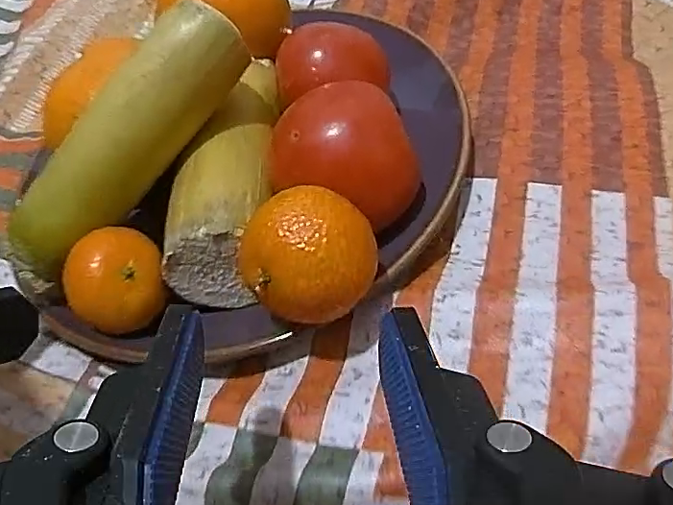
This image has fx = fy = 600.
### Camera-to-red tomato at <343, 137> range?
Roughly 17.4 centimeters from the viewpoint.

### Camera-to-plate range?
Roughly 22.3 centimeters from the viewpoint.

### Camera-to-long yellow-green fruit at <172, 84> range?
Roughly 18.9 centimeters from the viewpoint.

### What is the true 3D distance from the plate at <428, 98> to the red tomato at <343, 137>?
About 6.5 centimeters, straight-line.

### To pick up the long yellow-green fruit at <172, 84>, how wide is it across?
Probably around 3.4 centimeters.

